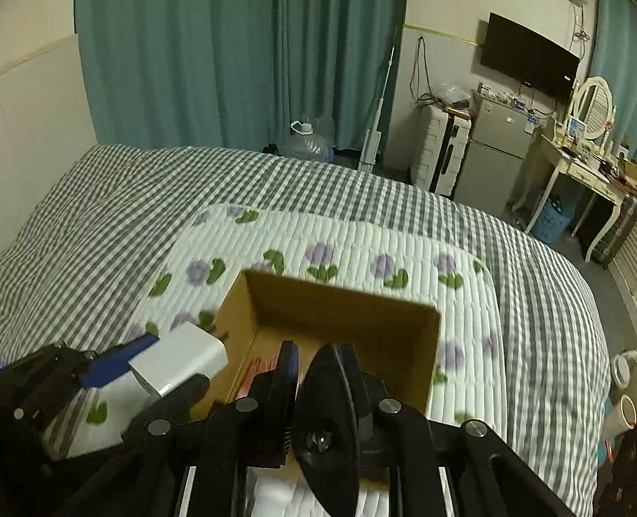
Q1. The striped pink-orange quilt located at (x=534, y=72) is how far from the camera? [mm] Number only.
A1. not visible

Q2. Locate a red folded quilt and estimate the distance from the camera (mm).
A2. not found

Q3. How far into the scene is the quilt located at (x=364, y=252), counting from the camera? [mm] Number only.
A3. 463

